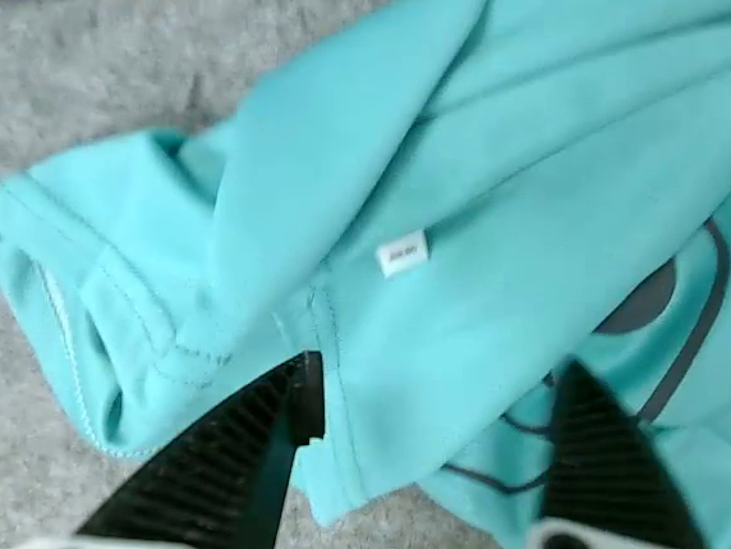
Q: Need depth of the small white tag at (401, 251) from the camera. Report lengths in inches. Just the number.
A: 6.1
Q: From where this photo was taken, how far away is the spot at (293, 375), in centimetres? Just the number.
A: 12.3
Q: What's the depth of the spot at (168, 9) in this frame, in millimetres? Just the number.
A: 169
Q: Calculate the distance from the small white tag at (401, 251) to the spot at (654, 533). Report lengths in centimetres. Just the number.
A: 9.0
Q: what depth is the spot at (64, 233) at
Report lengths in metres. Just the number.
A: 0.175
